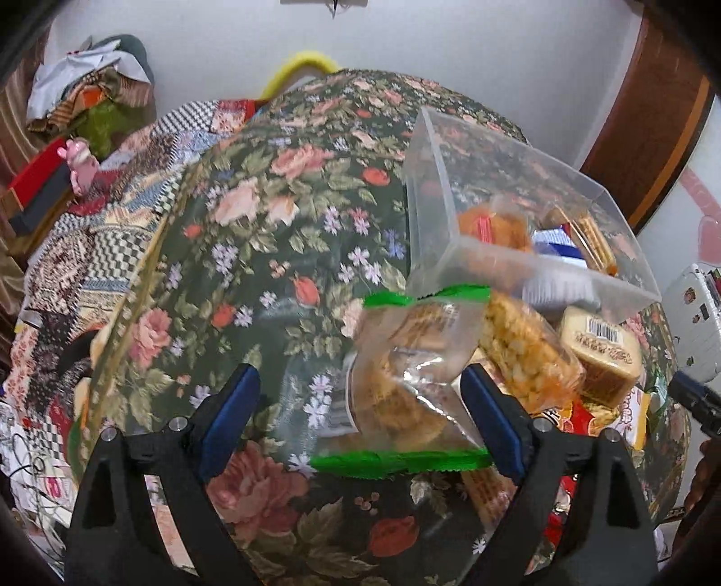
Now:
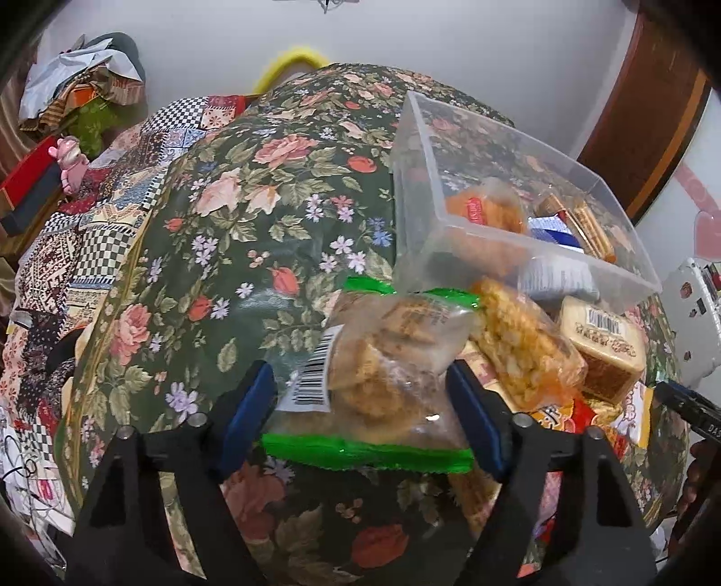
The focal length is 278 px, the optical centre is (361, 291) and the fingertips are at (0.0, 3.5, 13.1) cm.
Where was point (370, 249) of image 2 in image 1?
[385, 261]
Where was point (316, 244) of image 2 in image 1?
[334, 255]
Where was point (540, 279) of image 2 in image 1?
[544, 291]
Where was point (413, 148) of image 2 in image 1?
[425, 159]
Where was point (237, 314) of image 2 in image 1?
[261, 322]
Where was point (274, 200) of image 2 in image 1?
[293, 212]
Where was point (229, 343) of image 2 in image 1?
[253, 349]
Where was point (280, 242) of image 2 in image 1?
[300, 253]
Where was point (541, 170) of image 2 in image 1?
[547, 176]
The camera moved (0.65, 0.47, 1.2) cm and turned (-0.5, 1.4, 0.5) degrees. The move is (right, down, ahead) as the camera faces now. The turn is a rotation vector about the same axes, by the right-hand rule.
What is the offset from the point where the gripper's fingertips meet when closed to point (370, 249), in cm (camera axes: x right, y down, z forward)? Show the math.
Match in image 1: (385, 261)
Lens distortion: small
Without the rotation = (385, 261) rotated by (0.5, -1.4, -0.5) degrees = (378, 258)
Disparity in y = 258 - 249 = 9 px, too small to triangulate
Depth ≈ 18.9 cm
Right of the camera = (x - centre x) * depth / focal length = (370 - 361) * 18.9 / 278 = 0.6 cm
Down from the camera = (y - centre y) * depth / focal length = (249 - 291) * 18.9 / 278 = -2.9 cm
From the fingertips = (right, down, depth) - fingertips = (0.6, -2.9, 18.9) - (0.0, 3.5, 13.1) = (0.6, -6.4, 5.8) cm
Between the fingers? no
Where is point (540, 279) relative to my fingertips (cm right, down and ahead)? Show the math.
Match in image 1: (544, 291)
Lens distortion: too large to triangulate
Depth ≈ 14.4 cm
Right of the camera ≈ 10.9 cm
Down from the camera ≈ -0.7 cm
From the fingertips = (right, down, depth) - fingertips = (10.9, -0.7, 14.4) - (0.0, 3.5, 13.1) = (10.9, -4.2, 1.3) cm
Between the fingers? no
